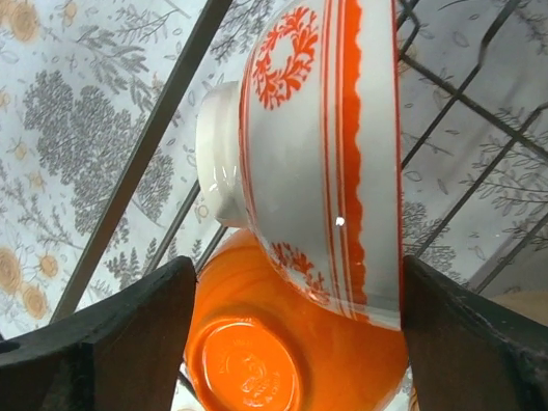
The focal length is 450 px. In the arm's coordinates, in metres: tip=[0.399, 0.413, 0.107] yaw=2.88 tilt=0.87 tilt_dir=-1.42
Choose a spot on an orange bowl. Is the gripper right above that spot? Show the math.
Orange bowl: pixel (297, 368)
Spot straight below the gripper: (376, 225)
Gap right in the picture ≈ -0.009 m
Gap up in the picture ≈ -0.048 m
Picture right, in the arm's axes = (cos(yaw), sin(yaw)) = (cos(2.88), sin(2.88)) = (-0.966, 0.259)
Picture up, in the arm's axes = (-sin(yaw), cos(yaw)) = (-0.259, -0.966)
Move = gap right × picture right + gap up × picture up = -0.009 × (-0.966, 0.259) + (-0.048) × (-0.259, -0.966) = (0.021, 0.044) m
New position = tip + move = (0.399, 0.413) + (0.021, 0.044) = (0.420, 0.457) m
Length of the move = √(0.021² + 0.044²) = 0.049 m
Lined up (within 0.02 m)? 0.049 ≥ 0.02, so no
